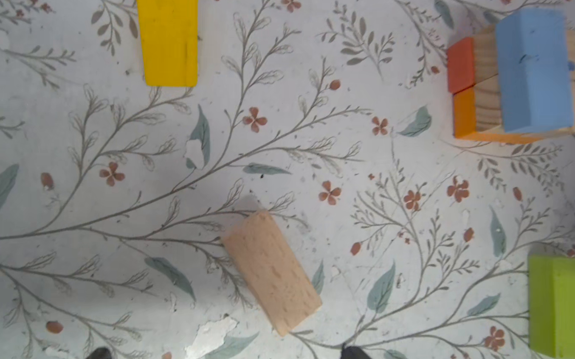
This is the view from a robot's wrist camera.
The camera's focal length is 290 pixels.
Work out how far point 265,325 is from the yellow block at 166,15.
165 millimeters
Work out how far point 303,210 is from the tan block at 270,273.
44 millimeters
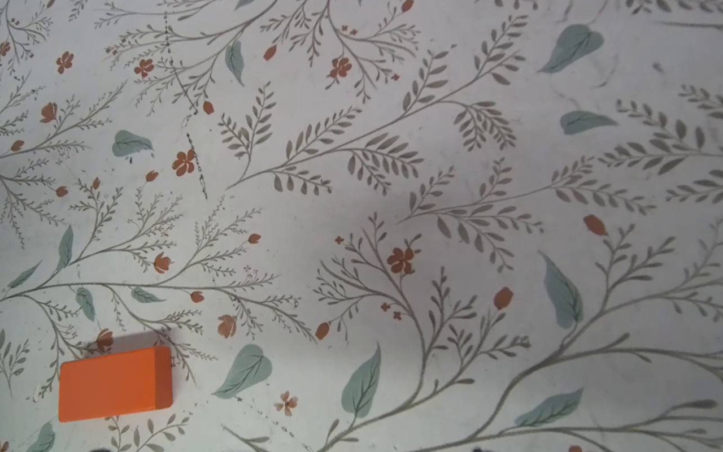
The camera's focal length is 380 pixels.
Work out how far point 78,229 is from point 369,268.
188 millimeters
Work out how far point 679,353 is from point 7,291.
359 millimeters
